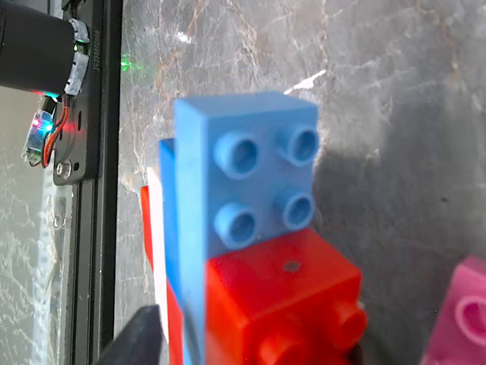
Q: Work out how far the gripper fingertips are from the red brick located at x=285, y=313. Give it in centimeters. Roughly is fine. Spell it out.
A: Four centimetres
